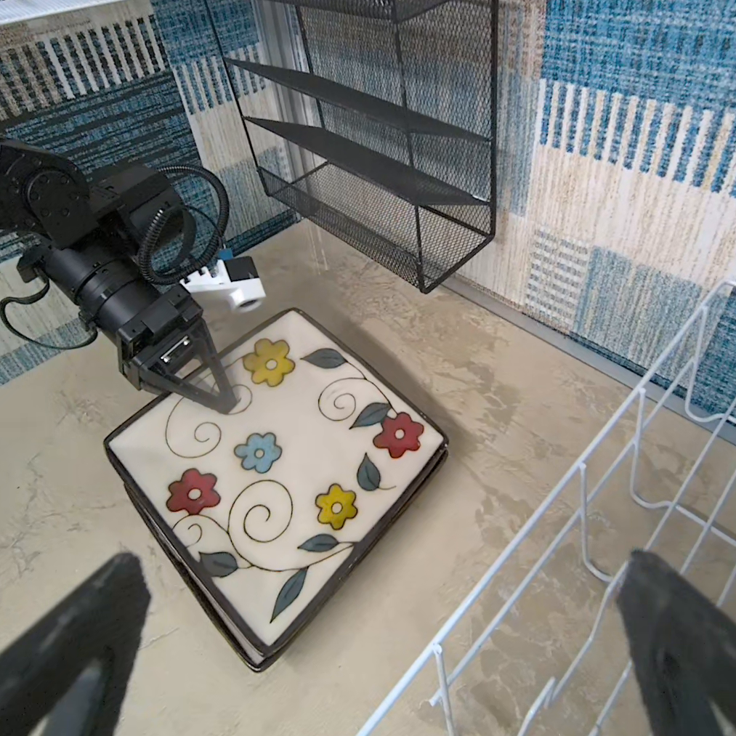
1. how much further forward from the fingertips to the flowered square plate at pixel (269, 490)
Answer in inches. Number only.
10.0
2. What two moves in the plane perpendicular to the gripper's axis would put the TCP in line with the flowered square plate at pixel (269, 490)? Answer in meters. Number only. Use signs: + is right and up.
(-0.104, -0.236)
